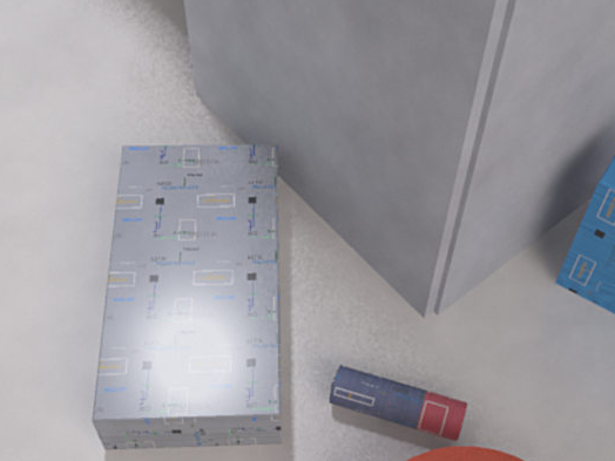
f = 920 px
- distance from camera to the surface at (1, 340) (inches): 20.2
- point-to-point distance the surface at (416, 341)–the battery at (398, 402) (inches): 2.1
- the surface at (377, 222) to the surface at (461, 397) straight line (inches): 4.2
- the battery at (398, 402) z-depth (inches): 18.5
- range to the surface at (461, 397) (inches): 19.4
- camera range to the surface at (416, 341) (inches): 20.2
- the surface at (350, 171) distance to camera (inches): 19.6
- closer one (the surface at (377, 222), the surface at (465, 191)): surface at (465, 191)
